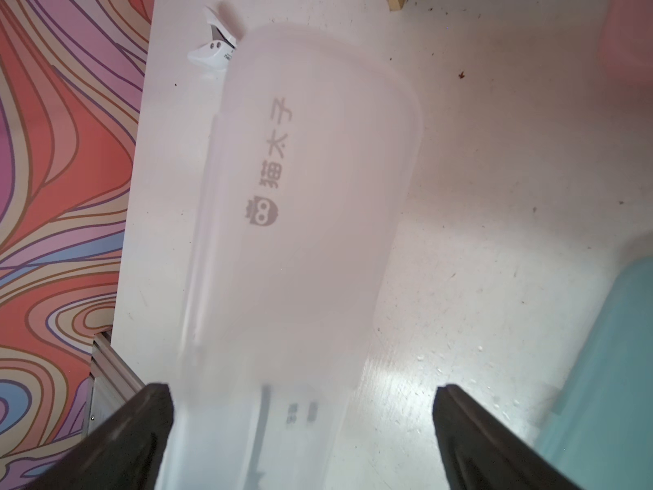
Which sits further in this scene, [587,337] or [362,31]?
[362,31]

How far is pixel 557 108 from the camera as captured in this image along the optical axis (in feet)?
0.56

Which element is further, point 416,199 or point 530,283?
point 416,199

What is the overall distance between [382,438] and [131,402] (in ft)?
0.63

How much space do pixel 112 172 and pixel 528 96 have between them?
0.52m

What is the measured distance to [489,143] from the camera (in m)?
0.19

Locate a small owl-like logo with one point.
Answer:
(261, 214)

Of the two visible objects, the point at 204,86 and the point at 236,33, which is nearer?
the point at 236,33

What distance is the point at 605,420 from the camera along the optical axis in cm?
15.5

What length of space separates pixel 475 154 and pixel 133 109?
0.48 meters

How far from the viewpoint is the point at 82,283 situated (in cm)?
41.5

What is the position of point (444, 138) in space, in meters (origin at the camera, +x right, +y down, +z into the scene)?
(0.081, -0.069, 0.197)

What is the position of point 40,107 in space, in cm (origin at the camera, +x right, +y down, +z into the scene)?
(-36.8, -16.5, 32.5)

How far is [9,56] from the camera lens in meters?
0.29

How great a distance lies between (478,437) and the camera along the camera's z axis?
0.225ft

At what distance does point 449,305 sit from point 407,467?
0.12 m

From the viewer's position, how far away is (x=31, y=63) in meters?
0.31

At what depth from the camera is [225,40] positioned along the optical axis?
10.87 inches
